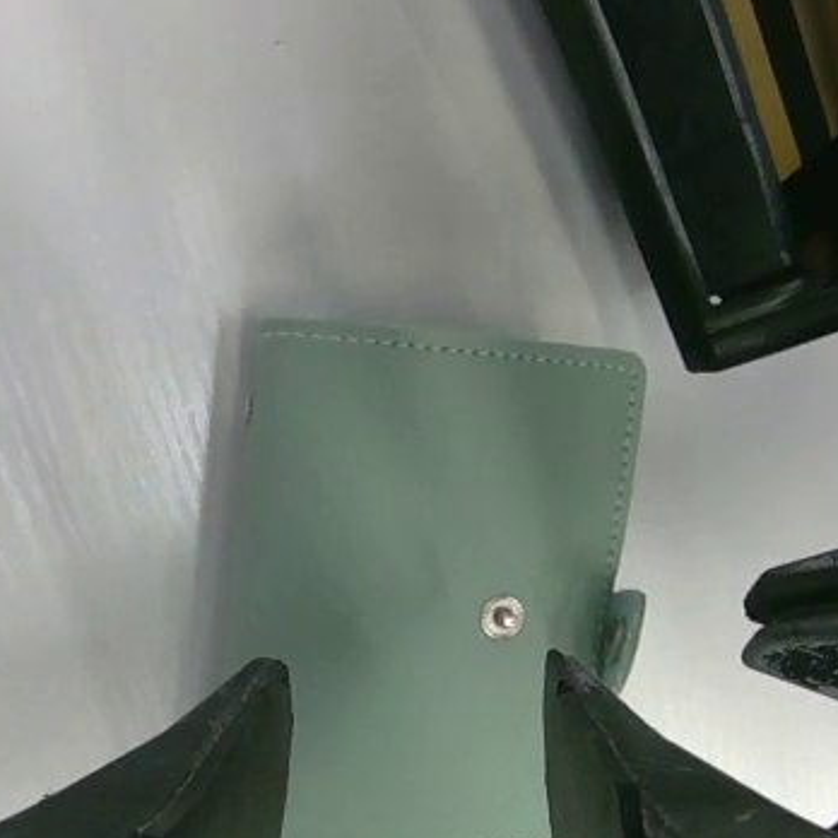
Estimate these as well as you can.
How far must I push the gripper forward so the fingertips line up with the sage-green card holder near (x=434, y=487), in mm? 50 millimetres
